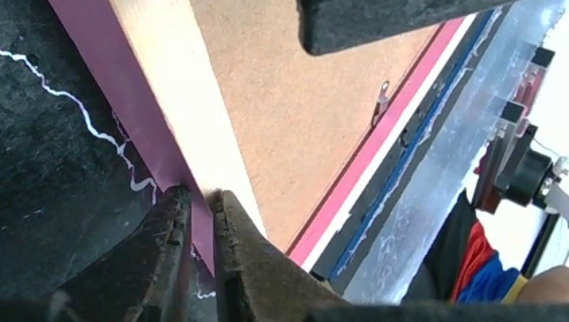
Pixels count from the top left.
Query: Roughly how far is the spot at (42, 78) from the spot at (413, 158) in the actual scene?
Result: ~37.5 centimeters
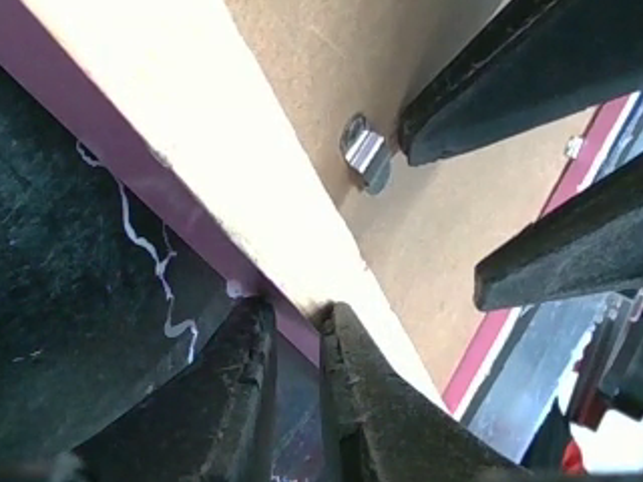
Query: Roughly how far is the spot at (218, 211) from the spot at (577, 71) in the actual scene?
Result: ~8.7 centimeters
